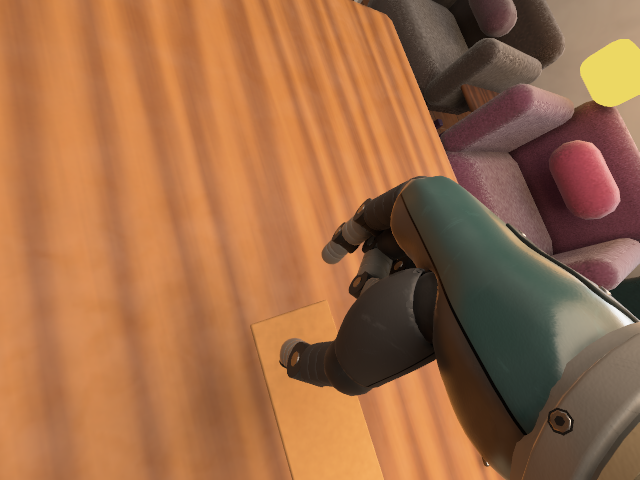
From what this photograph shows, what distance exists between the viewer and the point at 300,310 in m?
0.23

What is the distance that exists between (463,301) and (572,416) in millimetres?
31

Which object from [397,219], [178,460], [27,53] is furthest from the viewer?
[27,53]

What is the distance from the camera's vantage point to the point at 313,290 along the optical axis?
0.35 m

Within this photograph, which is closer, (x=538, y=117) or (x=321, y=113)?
(x=321, y=113)

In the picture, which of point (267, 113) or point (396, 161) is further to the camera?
point (396, 161)

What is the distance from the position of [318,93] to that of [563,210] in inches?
66.89

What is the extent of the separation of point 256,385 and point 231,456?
0.179 feet

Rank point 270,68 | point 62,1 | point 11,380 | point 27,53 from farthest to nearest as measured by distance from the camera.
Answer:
point 270,68 → point 62,1 → point 27,53 → point 11,380

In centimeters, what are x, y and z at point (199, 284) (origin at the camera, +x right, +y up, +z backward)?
(-10.7, -3.9, -29.1)

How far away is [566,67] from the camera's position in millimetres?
2415

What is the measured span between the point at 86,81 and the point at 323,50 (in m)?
0.33

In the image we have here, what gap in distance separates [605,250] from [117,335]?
1628mm

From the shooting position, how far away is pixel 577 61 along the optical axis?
2.36 m

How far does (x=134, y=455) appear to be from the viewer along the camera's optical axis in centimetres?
23.0

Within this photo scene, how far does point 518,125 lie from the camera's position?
4.561ft

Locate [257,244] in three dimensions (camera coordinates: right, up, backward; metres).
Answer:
(-0.064, -0.005, -0.335)

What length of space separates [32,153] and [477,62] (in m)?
1.64

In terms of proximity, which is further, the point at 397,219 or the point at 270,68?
the point at 270,68

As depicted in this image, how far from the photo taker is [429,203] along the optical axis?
0.12 metres

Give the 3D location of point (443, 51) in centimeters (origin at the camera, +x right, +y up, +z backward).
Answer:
(64.9, 99.0, -172.4)

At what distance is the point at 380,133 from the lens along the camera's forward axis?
51.4cm

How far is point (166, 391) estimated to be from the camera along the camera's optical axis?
0.828 feet
